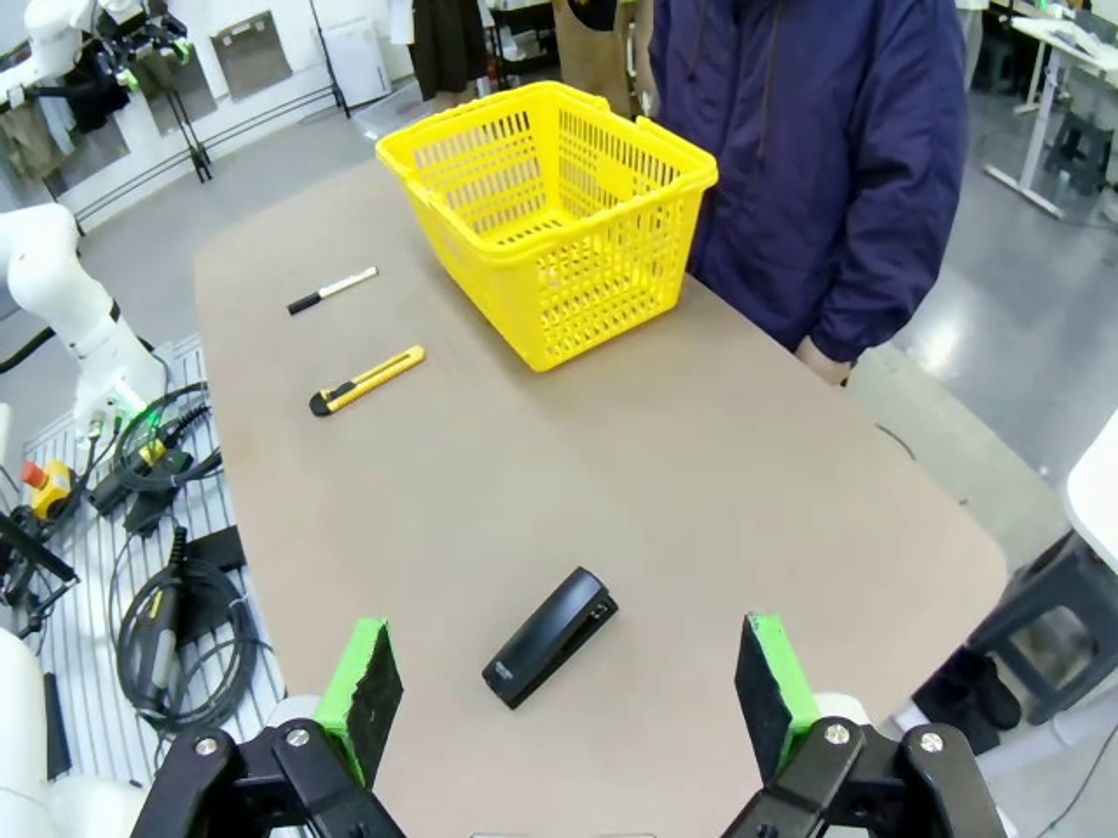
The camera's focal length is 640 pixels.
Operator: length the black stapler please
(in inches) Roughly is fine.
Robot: 5 inches
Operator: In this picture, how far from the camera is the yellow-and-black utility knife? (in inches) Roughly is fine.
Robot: 27 inches
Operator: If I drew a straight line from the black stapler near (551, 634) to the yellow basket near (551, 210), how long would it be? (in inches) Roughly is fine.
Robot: 24 inches
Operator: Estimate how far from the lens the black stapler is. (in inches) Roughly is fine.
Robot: 18 inches
